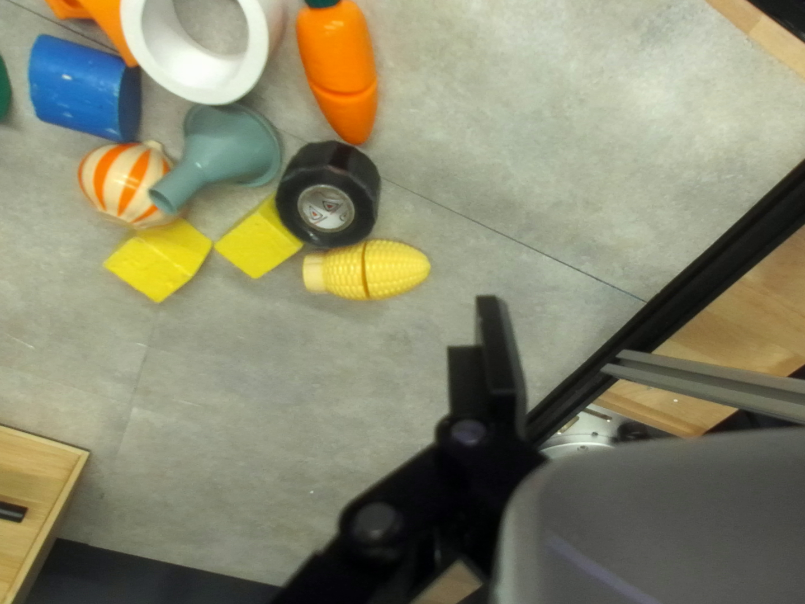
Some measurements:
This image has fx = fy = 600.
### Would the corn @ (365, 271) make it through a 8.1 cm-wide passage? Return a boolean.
True

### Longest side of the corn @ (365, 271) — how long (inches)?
3.1 in.

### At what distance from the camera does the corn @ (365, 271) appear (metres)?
0.362 m.

